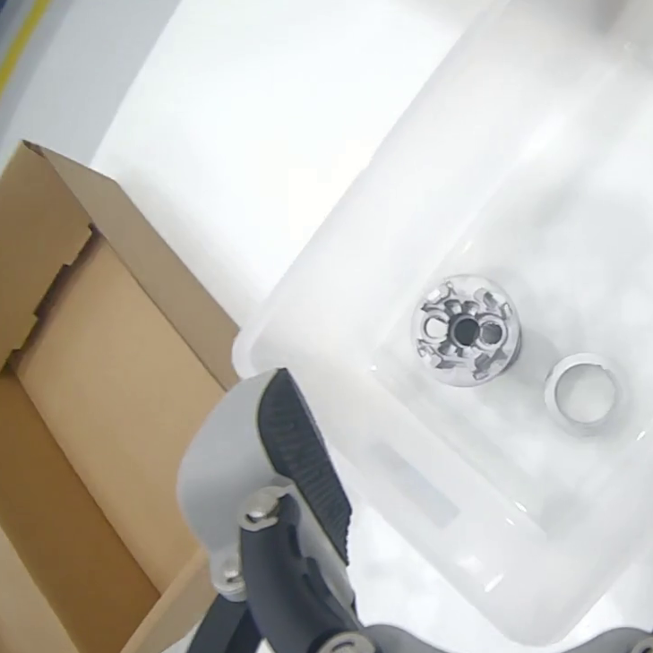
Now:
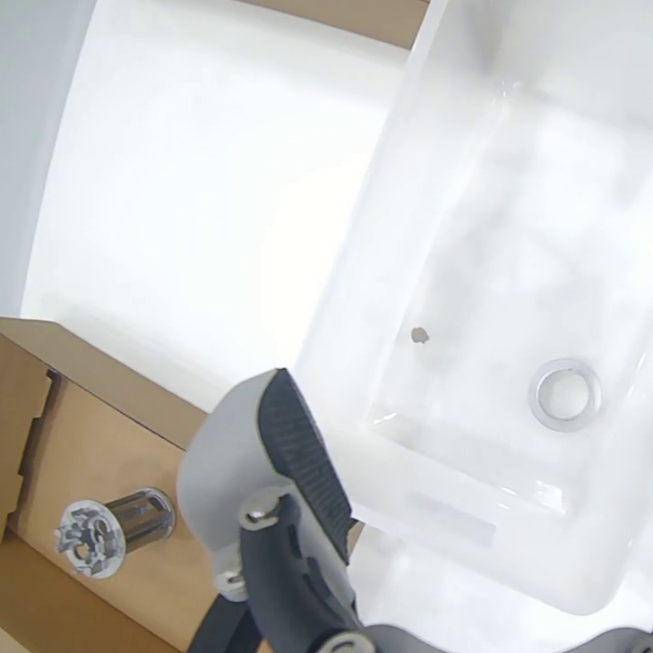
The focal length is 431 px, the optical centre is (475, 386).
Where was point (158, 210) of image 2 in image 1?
[238, 99]
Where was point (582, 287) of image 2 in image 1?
[639, 284]
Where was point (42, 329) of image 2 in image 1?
[100, 183]
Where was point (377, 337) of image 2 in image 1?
[406, 277]
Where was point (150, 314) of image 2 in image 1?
[200, 197]
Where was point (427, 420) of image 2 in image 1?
[430, 380]
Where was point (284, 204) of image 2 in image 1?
[356, 119]
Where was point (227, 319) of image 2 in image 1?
[268, 220]
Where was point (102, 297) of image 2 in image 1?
[162, 170]
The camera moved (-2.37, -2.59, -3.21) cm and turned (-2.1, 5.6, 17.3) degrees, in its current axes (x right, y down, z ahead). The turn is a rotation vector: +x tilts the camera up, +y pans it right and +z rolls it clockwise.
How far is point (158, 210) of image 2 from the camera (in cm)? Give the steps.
Same point in image 1: (238, 99)
Lens distortion: too large to triangulate
Depth ~ 30.8 cm
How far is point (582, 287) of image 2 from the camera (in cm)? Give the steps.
Same point in image 1: (639, 284)
Lens distortion: small
With the camera's turn undone = (639, 284) rotated by (2.1, -5.6, -17.3) degrees = (556, 233)
Parallax in y = 233 - 287 = -54 px
Pixels from centre = 233 - 386 = -153 px
Depth = (focal length * move down - pixels from centre * move ahead) / parallax = (431 * (-2.59) - (-153) * (-3.21)) / (-54) = (-1116.29 - 491.13) / (-54) = -1607.42 / (-54) = 29.8 cm
